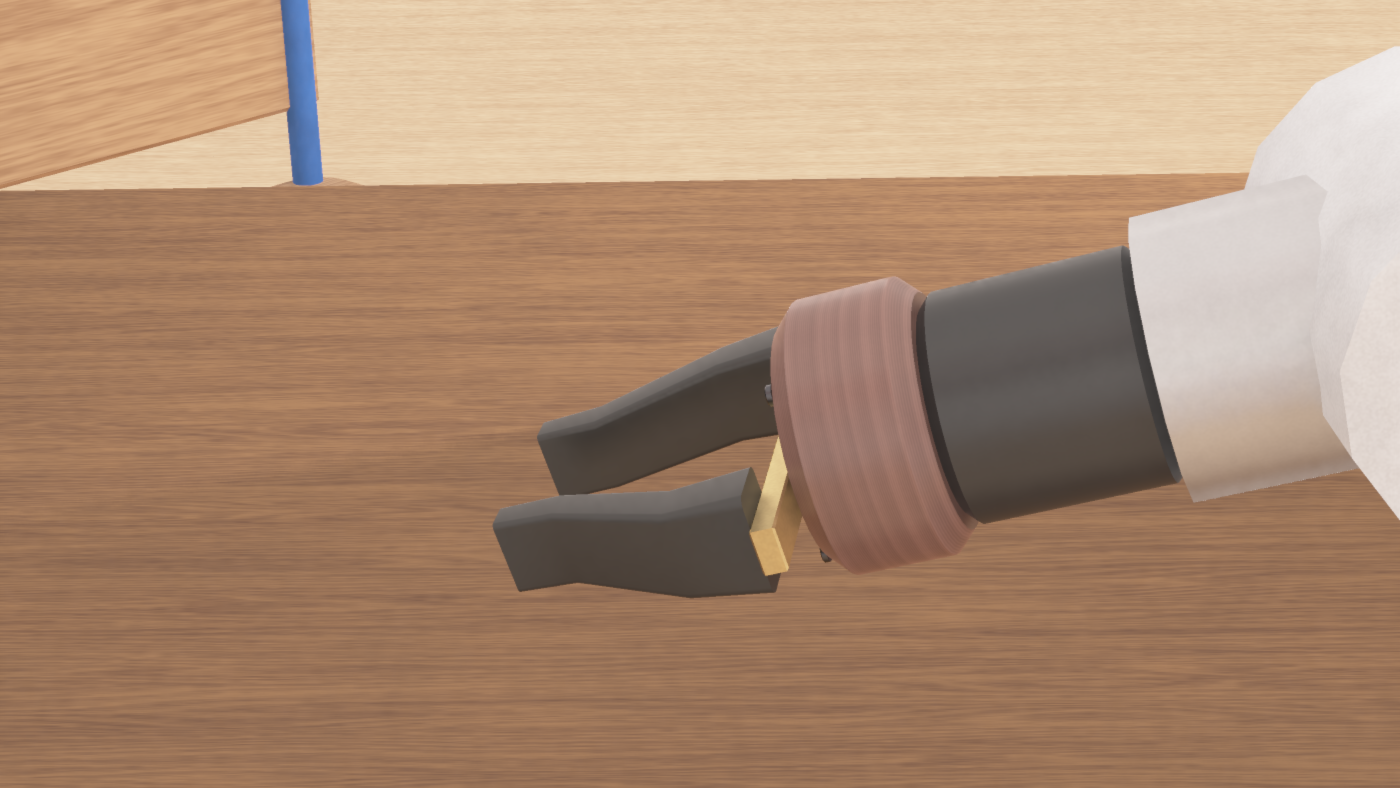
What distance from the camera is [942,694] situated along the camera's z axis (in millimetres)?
824

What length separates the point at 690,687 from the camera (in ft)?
2.73

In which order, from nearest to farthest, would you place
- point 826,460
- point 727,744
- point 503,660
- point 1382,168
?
1. point 1382,168
2. point 826,460
3. point 727,744
4. point 503,660

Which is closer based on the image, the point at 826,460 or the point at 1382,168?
the point at 1382,168

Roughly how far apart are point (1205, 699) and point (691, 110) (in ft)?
10.80

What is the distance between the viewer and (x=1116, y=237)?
129.3 cm

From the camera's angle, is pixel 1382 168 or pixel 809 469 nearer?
pixel 1382 168

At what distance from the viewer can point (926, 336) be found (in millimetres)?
514

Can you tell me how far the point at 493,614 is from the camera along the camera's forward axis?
2.912 feet

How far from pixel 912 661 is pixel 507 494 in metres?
0.22

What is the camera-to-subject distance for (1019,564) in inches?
36.16

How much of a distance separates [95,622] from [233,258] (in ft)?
1.43

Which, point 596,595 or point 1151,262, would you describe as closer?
point 1151,262

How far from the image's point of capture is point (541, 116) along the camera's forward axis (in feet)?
13.22

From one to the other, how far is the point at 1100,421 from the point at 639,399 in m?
0.13

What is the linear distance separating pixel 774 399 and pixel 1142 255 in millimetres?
88

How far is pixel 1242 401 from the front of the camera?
0.49 m

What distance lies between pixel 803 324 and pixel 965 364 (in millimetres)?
40

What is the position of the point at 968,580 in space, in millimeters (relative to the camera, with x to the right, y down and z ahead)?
(106, 74, 906)

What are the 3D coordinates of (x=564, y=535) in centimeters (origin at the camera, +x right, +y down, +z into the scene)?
(-3.1, 3.3, 53.1)

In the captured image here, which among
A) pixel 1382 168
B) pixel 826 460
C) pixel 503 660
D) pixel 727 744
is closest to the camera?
pixel 1382 168

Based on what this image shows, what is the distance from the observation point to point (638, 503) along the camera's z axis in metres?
0.52

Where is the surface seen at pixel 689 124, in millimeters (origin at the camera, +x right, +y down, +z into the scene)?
(-18, -466, 3962)
